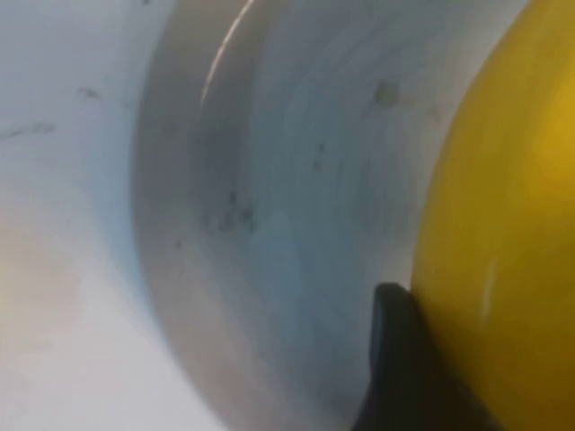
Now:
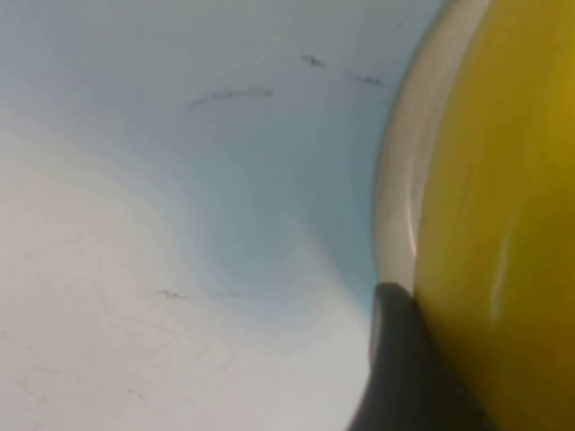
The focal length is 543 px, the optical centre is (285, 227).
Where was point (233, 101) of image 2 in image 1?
[35, 134]
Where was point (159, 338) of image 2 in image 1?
out of view
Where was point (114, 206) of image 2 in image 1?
out of view
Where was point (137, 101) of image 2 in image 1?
out of view
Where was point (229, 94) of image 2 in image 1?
[31, 128]
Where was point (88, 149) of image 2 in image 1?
out of view
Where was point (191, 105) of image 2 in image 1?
out of view
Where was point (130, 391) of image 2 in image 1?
out of view
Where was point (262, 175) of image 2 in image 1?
[74, 206]
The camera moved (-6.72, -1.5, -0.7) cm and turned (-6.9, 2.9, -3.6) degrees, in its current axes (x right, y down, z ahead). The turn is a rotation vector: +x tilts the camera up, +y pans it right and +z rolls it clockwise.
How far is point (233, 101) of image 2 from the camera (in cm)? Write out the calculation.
Same point in image 1: (35, 134)
Lens distortion: small
With the camera's turn undone = (35, 134) rotated by (6.9, -2.9, 3.6) degrees = (1, 44)
Shift in x = 1 - 233 = -232 px
Pixels from centre = 1 - 285 = -284 px
Depth = (focal length * move right - pixels from centre * move ahead) / shift = (543 * (-6.72) - (-284) * (-0.7)) / (-232) = (-3648.96 - 198.8) / (-232) = -3847.76 / (-232) = 16.6 cm
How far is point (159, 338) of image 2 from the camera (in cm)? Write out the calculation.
Same point in image 1: out of view, so can't triangulate
Estimated depth ≈ 19.3 cm
